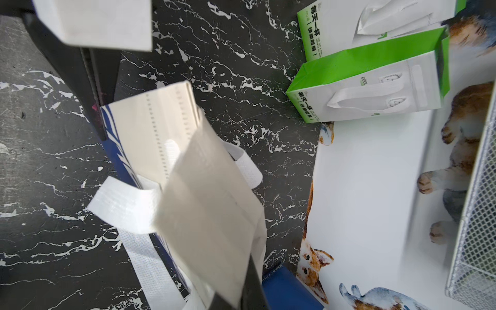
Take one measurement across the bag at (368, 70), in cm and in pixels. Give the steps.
Actual size ≈ 13.0 cm
Opposite edges: (363, 46), (379, 114)
Apparent size = sqrt((379 - 363)^2 + (114 - 46)^2) = 70 px
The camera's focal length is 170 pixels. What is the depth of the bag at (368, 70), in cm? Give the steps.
Depth = focal length * actual size / apparent size = 170 * 13.0 / 70 = 31.6 cm
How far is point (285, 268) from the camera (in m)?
0.524
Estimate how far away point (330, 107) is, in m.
0.403
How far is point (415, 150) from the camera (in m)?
0.401
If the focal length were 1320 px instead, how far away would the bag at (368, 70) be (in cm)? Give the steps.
Depth = focal length * actual size / apparent size = 1320 * 13.0 / 70 = 245.1 cm
